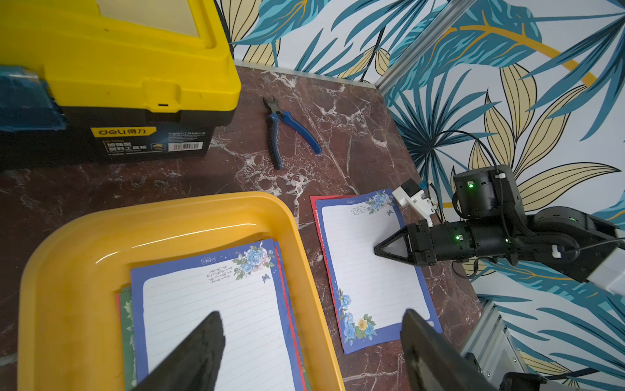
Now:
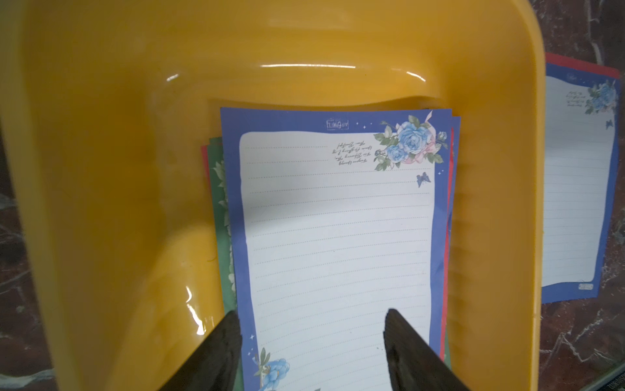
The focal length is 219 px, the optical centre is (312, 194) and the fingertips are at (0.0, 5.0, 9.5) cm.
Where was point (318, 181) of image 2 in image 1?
[198, 297]
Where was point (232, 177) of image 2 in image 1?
[137, 308]
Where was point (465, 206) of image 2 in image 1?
[292, 286]
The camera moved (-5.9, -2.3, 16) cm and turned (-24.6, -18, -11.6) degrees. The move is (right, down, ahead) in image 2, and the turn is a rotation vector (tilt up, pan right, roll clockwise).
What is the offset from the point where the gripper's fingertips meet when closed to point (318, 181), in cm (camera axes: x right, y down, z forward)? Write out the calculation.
Same point in image 1: (198, 297)
Lens distortion: small
Without the rotation = (198, 297) rotated by (24.6, 18, 11.6) degrees = (275, 177)
Disparity in x = 275 - 318 = -43 px
Pixels from centre = 275 - 312 = -37 px
Depth = (focal length * move right - pixels from centre * move ahead) / disparity = (219 * (-5.9) - (-37) * 16) / (-43) = (-1292.1 - (-592)) / (-43) = -700.1 / (-43) = 16.3 cm
Right of the camera = (x - centre x) * depth / focal length = (318 - 312) * 16.3 / 219 = 0.4 cm
Down from the camera = (y - centre y) * depth / focal length = (181 - 194) * 16.3 / 219 = -1.0 cm
Offset = (right, down, depth) - fingertips = (0.4, -1.0, 16.3) - (0.0, 5.0, 9.5) = (0.4, -6.0, 6.8) cm
Between the fingers? no
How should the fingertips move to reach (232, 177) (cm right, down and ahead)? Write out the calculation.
Same point in image 1: (137, 308)
Lens distortion: small
Without the rotation = (137, 308) rotated by (24.6, 18, 11.6) degrees = (232, 174)
Disparity in y = 174 - 177 = -3 px, too small to triangulate
Depth by eye ≈ 14.3 cm
Right of the camera = (x - centre x) * depth / focal length = (232 - 312) * 14.3 / 219 = -5.2 cm
Down from the camera = (y - centre y) * depth / focal length = (177 - 194) * 14.3 / 219 = -1.1 cm
Offset = (right, down, depth) - fingertips = (-5.2, -1.1, 14.3) - (0.0, 5.0, 9.5) = (-5.2, -6.1, 4.8) cm
Between the fingers? no
